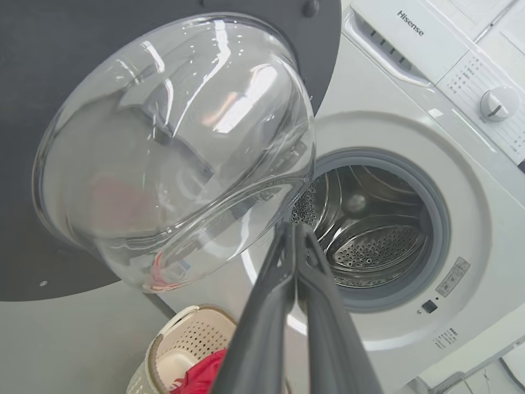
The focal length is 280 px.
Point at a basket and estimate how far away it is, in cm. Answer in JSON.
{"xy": [195, 334], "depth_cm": 57.2}
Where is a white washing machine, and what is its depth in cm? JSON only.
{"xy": [427, 117], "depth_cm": 44.5}
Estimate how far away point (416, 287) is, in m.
0.511
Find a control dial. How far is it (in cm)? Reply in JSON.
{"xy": [501, 99], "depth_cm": 40.5}
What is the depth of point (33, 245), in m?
0.203
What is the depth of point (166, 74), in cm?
15.9
